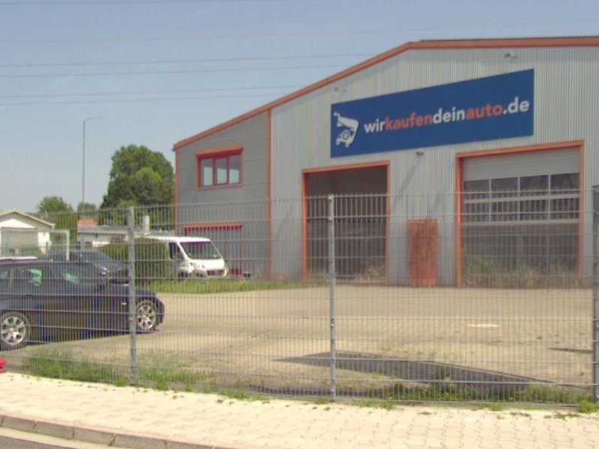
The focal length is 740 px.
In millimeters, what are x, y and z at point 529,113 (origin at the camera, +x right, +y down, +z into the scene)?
(7191, -3379, 24233)

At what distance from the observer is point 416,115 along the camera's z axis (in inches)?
1056

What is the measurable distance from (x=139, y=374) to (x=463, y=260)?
395 centimetres

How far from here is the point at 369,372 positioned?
9.14m

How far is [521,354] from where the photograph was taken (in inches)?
417

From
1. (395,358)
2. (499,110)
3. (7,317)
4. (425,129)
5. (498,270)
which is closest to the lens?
(498,270)

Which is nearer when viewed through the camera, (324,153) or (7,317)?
(7,317)

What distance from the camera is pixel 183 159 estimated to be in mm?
34909

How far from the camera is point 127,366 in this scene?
8.73 m

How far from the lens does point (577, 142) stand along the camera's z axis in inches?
914

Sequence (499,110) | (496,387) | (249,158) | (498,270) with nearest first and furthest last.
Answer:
1. (498,270)
2. (496,387)
3. (499,110)
4. (249,158)

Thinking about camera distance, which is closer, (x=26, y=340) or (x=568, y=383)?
(x=568, y=383)

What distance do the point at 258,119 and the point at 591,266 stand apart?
25.6 meters

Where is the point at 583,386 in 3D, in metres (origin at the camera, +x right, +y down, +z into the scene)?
(3.14, 1.76, 8.46)

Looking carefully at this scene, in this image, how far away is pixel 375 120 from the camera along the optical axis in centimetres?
2799

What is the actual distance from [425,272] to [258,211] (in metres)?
24.6

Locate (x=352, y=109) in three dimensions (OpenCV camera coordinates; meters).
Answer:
(1.96, -4.20, 28.68)

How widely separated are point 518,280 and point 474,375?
215 cm

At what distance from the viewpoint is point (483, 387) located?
8141mm

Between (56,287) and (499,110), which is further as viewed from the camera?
(499,110)

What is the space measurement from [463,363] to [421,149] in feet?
58.4

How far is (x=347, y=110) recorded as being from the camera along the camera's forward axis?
2880 cm

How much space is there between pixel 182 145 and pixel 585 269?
2927 centimetres
